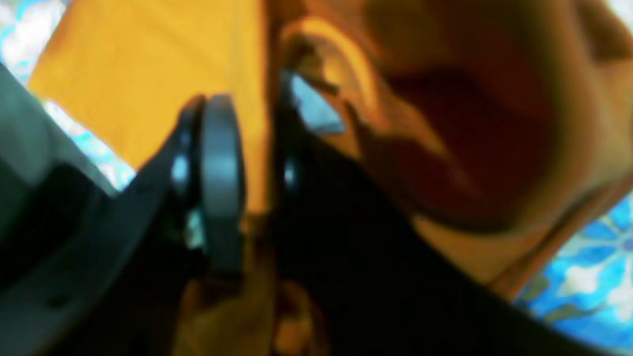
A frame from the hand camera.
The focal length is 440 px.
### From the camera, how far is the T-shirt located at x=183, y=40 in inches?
7.3 inches

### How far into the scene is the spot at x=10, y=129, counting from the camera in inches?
38.8 inches

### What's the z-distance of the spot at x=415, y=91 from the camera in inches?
6.7 inches

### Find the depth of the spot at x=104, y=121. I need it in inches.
7.6 inches

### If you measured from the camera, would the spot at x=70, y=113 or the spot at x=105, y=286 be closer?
the spot at x=105, y=286

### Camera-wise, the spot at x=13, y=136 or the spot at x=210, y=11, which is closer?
the spot at x=210, y=11

